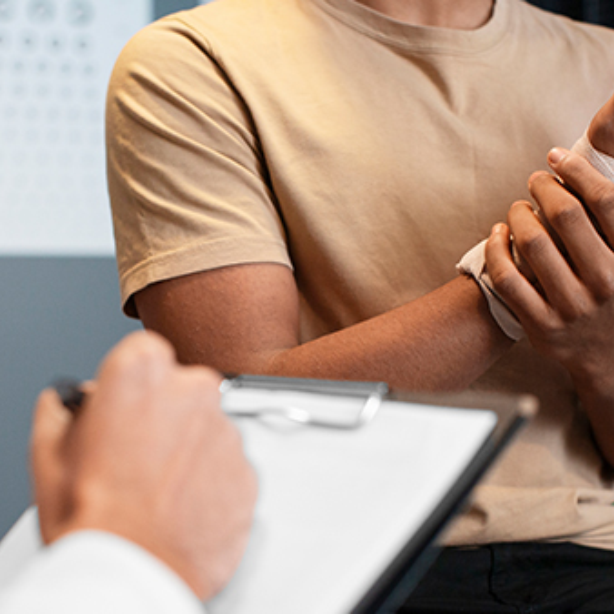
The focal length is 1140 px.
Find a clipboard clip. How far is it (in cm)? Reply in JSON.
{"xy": [309, 387], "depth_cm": 70.2}
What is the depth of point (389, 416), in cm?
66.9
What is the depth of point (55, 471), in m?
0.591
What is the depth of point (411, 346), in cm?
95.2
